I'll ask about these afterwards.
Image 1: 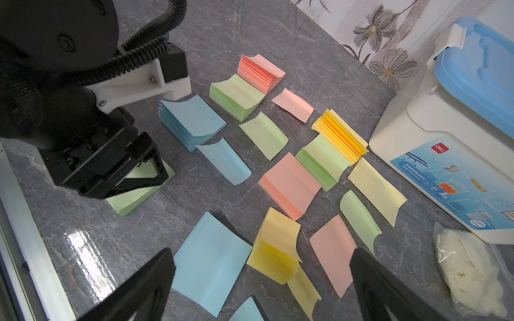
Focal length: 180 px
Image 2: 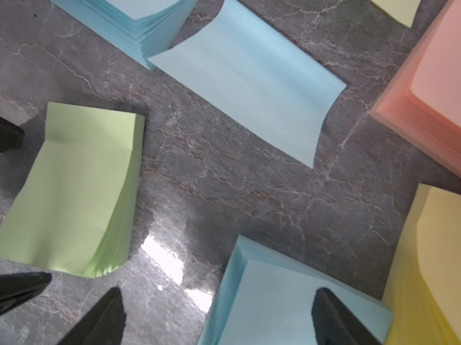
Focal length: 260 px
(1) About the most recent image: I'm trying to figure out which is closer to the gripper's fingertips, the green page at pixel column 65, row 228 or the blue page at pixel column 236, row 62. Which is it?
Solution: green page
